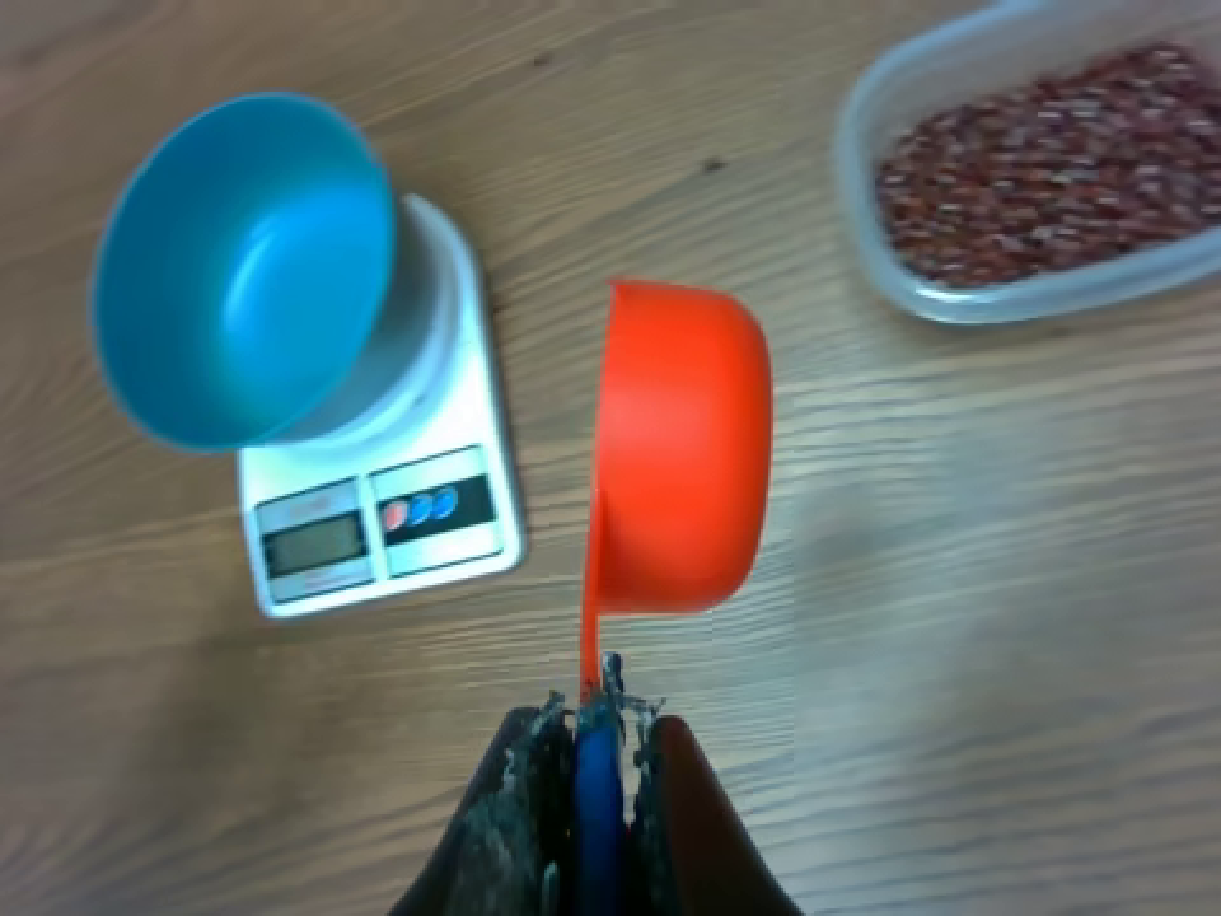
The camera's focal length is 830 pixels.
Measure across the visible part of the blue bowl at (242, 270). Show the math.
True span ≈ 16.7 cm
Edge pixels: (165, 438), (320, 106)
Span in pixels = √((320 - 165)² + (438 - 106)²) = 366 px
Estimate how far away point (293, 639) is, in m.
0.449
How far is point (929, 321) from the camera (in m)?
0.371
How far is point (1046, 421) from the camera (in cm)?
35.0
